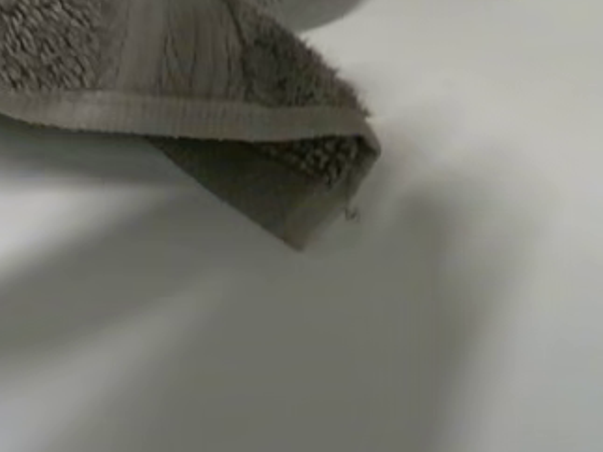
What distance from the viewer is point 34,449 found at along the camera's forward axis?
0.731ft

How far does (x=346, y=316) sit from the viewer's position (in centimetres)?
27.9

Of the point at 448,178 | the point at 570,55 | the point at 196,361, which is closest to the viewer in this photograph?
the point at 196,361

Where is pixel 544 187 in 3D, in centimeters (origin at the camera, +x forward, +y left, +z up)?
(35.0, -11.0, 1.8)

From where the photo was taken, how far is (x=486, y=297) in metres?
0.30

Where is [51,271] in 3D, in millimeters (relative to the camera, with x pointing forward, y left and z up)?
(261, 90, -17)

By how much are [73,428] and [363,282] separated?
11.9cm

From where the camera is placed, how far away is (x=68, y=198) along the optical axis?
0.28m

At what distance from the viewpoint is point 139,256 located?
274 millimetres

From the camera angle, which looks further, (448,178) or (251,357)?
(448,178)

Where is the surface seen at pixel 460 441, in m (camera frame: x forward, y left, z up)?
(0.258, -0.051, -0.070)

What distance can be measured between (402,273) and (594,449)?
87mm

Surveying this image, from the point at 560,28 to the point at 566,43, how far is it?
0.01 metres

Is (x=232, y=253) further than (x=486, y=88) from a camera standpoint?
No

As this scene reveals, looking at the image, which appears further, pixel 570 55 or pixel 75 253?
pixel 570 55

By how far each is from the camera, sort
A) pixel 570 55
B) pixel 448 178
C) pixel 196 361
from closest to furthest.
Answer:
pixel 196 361 < pixel 448 178 < pixel 570 55

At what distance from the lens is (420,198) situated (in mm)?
327

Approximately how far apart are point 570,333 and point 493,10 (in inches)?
8.73

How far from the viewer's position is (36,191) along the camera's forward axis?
28.2cm

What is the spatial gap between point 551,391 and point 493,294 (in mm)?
41

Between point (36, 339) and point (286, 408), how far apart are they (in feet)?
0.28

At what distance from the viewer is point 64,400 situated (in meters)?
0.23

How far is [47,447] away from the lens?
22.4 cm
